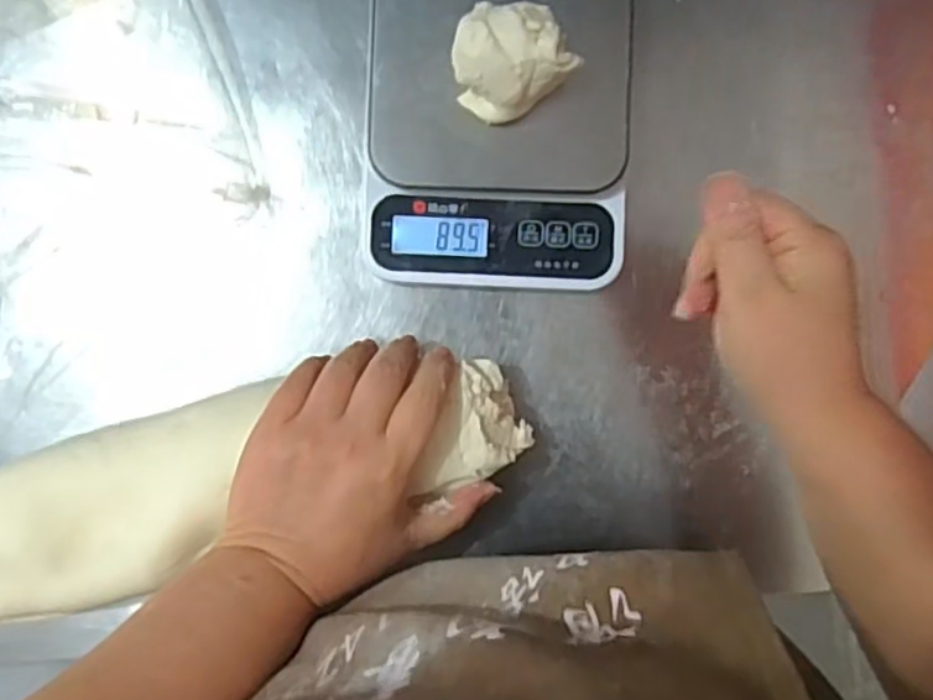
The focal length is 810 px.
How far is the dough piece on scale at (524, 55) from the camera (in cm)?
41.0
